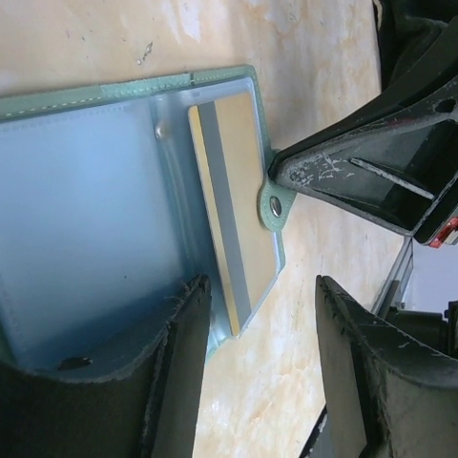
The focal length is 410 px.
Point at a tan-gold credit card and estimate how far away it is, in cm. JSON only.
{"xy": [224, 126], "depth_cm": 15.4}
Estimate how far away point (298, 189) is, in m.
0.193
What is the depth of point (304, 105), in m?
0.259
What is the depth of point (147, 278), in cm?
12.2
